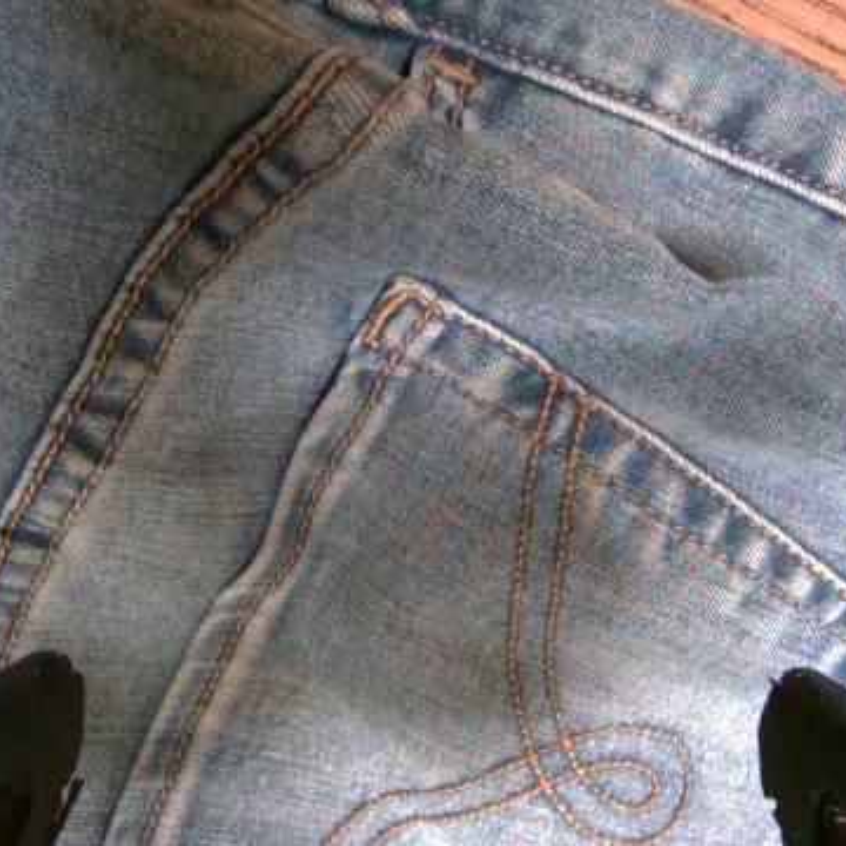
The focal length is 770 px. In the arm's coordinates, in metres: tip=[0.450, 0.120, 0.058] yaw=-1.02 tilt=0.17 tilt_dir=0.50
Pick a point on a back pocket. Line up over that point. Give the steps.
Back pocket: pixel (614, 609)
Going straight down, the gripper lands at: (422, 557)
Offset right in the image ≈ 0.034 m
Offset up in the image ≈ -0.009 m
Image right, in the arm's axes = (cos(yaw), sin(yaw)) = (cos(-1.02), sin(-1.02)) = (0.523, -0.852)
Image up, in the arm's axes = (-sin(yaw), cos(yaw)) = (0.852, 0.523)
Move = offset right × image right + offset up × image up = 0.034 × (0.523, -0.852) + (-0.009) × (0.852, 0.523) = (0.010, -0.034) m
Target = tip + move = (0.450, 0.120) + (0.010, -0.034) = (0.460, 0.086) m
Distance to move = √(0.010² + (-0.034)²) = 0.035 m
Lined up to begin with (within 0.02 m)? 0.035 ≥ 0.02, so no
